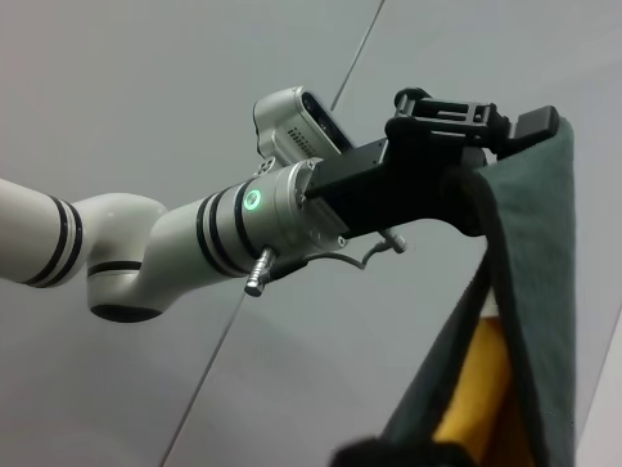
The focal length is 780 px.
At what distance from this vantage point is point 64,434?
62.8 centimetres

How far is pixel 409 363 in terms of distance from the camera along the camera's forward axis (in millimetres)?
750

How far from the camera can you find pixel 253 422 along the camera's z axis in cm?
68.6

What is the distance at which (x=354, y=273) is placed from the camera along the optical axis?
2.431 feet

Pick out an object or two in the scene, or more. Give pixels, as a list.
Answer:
- towel (527, 340)

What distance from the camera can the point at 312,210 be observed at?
42.1cm

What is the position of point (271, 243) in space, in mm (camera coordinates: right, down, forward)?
(-22, 6, 434)

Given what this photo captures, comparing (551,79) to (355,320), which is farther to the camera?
(551,79)

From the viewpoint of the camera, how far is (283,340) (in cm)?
70.6

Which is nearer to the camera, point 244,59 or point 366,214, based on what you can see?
point 366,214

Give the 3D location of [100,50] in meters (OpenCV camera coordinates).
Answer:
(-0.180, -0.157, 0.678)

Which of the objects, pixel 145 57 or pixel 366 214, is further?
pixel 145 57

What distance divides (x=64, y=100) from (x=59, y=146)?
0.039 m

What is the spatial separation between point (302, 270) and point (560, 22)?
0.429 meters

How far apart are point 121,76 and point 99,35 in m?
0.039

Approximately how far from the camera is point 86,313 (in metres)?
0.647

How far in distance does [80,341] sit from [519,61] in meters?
0.539

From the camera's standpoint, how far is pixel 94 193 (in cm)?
66.1
